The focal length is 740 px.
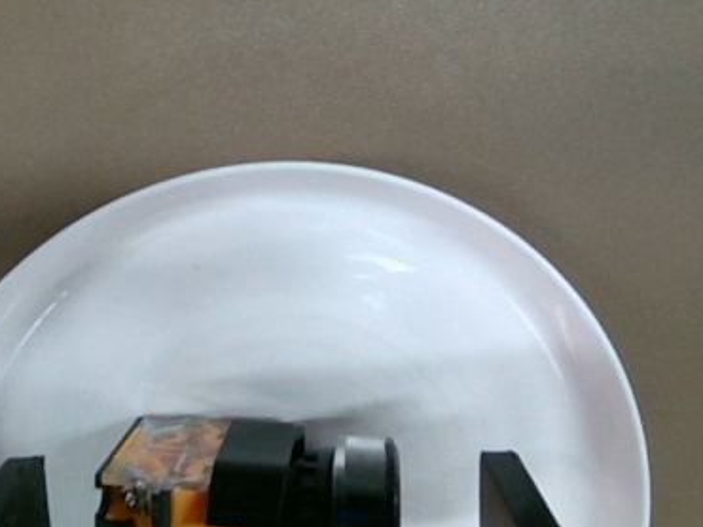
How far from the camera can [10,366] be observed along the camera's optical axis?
7.04 inches

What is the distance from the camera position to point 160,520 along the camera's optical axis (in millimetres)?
160

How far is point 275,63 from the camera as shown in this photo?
0.180 meters

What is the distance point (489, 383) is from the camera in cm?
20.1

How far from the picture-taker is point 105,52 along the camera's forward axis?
174mm

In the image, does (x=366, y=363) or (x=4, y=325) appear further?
(x=366, y=363)

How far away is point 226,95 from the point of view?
18.0 centimetres

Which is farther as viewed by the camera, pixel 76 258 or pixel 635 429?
pixel 635 429

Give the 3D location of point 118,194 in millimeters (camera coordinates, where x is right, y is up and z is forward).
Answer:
(-59, 17, 181)

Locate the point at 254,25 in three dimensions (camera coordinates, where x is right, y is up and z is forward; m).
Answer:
(-0.024, 0.059, 0.177)

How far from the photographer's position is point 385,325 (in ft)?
0.636

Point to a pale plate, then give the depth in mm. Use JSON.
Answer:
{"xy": [270, 198], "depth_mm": 178}

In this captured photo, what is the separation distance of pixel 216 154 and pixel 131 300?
42 millimetres

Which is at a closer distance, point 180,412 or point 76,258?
point 76,258

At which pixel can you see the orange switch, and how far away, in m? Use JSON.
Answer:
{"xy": [243, 510], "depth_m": 0.162}

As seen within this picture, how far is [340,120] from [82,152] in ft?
0.214

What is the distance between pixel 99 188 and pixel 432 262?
86 mm

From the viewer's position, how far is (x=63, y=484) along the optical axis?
0.191 m

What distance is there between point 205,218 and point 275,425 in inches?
2.18
